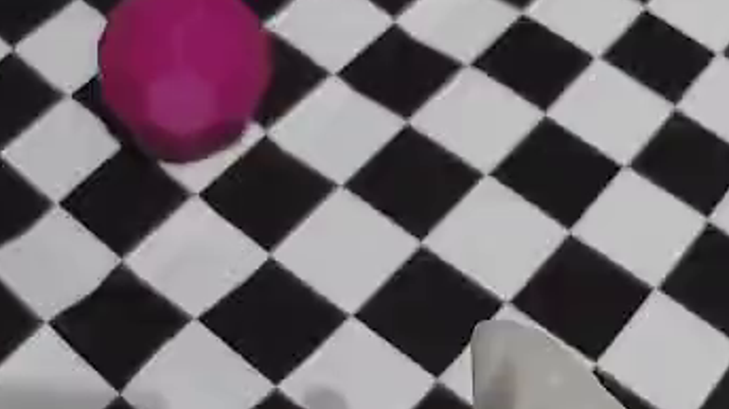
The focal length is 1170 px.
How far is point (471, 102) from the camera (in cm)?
23.9
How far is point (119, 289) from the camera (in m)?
0.213
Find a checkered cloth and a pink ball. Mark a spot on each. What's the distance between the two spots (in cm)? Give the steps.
Checkered cloth: pixel (505, 147), depth ≈ 23.2 cm
Pink ball: pixel (183, 66), depth ≈ 20.7 cm
Difference in the image plane ≈ 6.2 cm
Depth difference = 23.2 - 20.7 = 2.5 cm
Total distance = sqrt(difference in the image plane^2 + depth difference^2) = sqrt(6.2^2 + 2.5^2) = 6.7 cm
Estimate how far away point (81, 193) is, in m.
0.226
